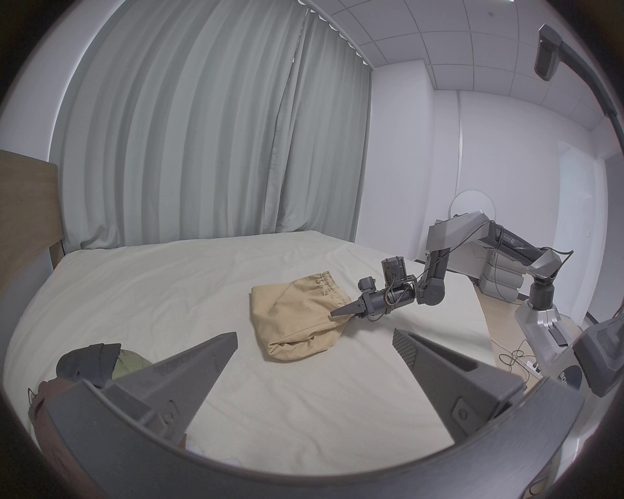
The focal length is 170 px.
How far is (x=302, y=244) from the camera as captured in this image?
45.14 inches

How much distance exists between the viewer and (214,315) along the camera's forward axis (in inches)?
14.22

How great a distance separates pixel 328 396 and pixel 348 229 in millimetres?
2086

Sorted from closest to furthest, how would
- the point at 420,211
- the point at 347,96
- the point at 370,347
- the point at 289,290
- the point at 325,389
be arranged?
the point at 325,389, the point at 370,347, the point at 289,290, the point at 347,96, the point at 420,211

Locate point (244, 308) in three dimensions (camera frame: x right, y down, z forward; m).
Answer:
(-0.177, 0.154, 0.411)

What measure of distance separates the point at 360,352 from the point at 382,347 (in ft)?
0.189

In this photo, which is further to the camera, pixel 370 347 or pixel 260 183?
pixel 260 183

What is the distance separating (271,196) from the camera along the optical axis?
1284 millimetres

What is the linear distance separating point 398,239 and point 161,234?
2.305m

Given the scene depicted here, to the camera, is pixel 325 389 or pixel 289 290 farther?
pixel 289 290

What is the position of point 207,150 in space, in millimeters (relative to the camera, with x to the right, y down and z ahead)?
(-649, -619, 849)

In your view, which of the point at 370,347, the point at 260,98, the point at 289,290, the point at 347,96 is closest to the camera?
the point at 370,347

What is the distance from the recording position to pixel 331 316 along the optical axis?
1.195ft

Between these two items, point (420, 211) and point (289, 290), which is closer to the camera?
point (289, 290)

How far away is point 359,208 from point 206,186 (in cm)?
182.4

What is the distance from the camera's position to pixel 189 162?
2.648 ft

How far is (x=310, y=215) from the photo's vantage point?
1.678 meters

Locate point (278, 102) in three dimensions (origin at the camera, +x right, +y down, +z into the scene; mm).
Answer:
(-260, -1145, 1037)

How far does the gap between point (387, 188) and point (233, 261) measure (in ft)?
6.439

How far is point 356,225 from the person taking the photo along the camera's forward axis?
7.325 ft

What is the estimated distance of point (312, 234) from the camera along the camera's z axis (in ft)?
5.200

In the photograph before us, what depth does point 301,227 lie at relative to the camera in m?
1.626

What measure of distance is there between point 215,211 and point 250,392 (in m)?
1.112
